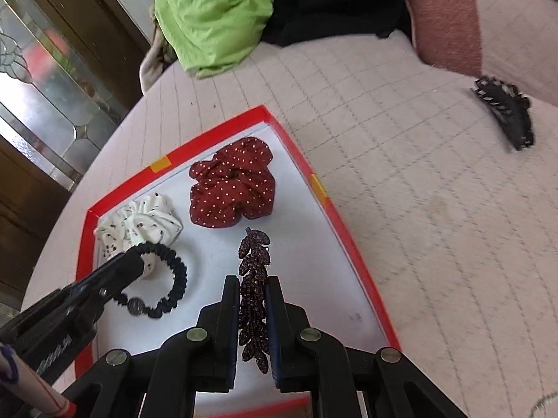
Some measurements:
the dark red polka-dot scrunchie, width
Use centimeters. Tell me briefly.
That'd be about 7.0 centimeters.
Where along the depth axis is the dark red polka-dot scrunchie, counting from the camera? Use centimeters. Tell me briefly.
Maybe 20.0 centimeters.
Length of the straight line joining the dark red polka-dot scrunchie near <237, 184> and the tray near <317, 263>? Use centimeters. Tell me briefly.
About 8.4 centimeters apart.
